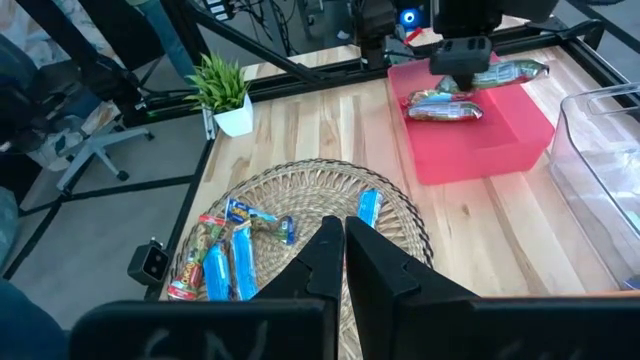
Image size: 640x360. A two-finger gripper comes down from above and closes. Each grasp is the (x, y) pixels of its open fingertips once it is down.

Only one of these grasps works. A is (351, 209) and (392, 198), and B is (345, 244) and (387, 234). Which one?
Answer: A

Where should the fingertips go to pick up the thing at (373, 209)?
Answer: [[352, 213], [392, 207]]

